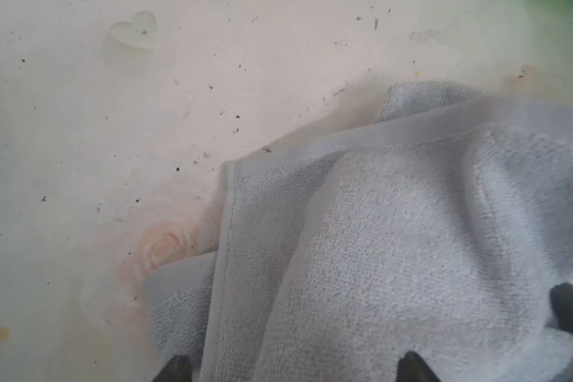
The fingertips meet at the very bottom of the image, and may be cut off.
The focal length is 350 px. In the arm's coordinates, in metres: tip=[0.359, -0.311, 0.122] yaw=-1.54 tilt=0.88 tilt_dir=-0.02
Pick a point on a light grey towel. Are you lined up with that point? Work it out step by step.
Light grey towel: pixel (404, 232)
Going straight down, the gripper lands at: (289, 370)
Offset right in the image: about 0.048 m
Offset up in the image: about 0.047 m
Image right, in the arm's axes = (cos(yaw), sin(yaw)) = (cos(-1.54), sin(-1.54)) = (0.031, -1.000)
Image up, in the arm's axes = (-sin(yaw), cos(yaw)) = (1.000, 0.031)
Move = offset right * image right + offset up * image up = 0.048 * (0.031, -1.000) + 0.047 * (1.000, 0.031) = (0.048, -0.047) m
New position = tip + move = (0.359, -0.311) + (0.048, -0.047) = (0.407, -0.358) m
Distance to move = sqrt(0.048^2 + (-0.047)^2) = 0.067 m
Lined up (within 0.02 m)? 0.067 >= 0.02, so no
